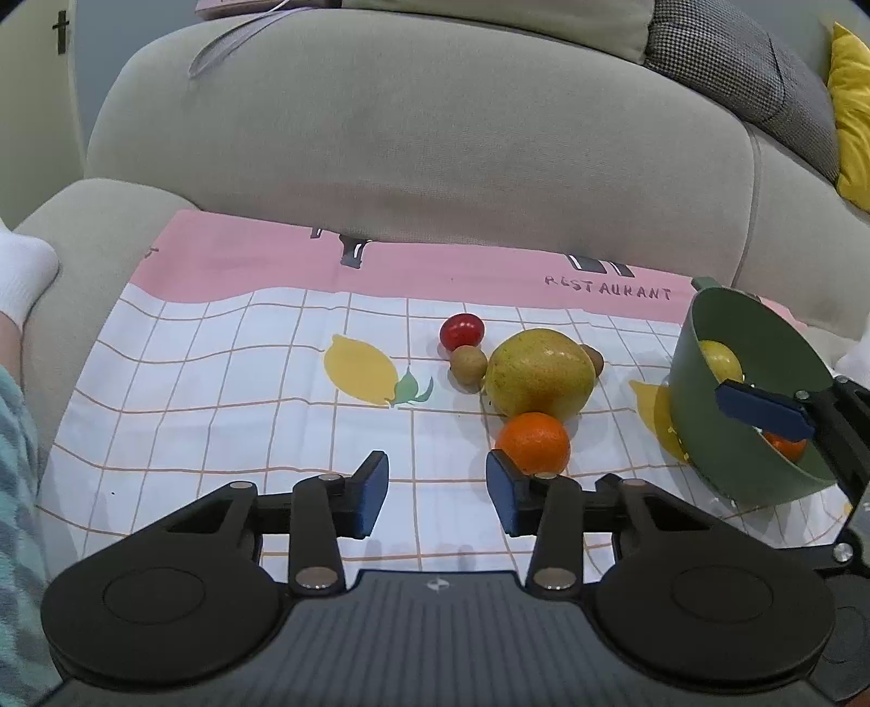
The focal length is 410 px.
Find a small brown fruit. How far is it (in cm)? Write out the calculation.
Pixel: (466, 361)
Edge pixels: (468, 345), (468, 386)
Span in the image = 386 - 345 = 41 px
True span: about 2.8 cm
Depth = focal length * true span / span in the image = 410 * 2.8 / 41 = 28.0 cm
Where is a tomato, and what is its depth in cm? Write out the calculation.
Pixel: (463, 330)
Edge pixels: (439, 336), (484, 326)
Span in the image = sqrt((484 - 439)^2 + (336 - 326)^2) = 46 px
True span: about 3.3 cm
Depth = focal length * true span / span in the image = 410 * 3.3 / 46 = 29.4 cm
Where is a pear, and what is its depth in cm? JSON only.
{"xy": [539, 371], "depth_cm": 23.1}
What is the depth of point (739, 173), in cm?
42.7
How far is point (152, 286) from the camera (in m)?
0.309
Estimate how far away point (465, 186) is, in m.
0.422
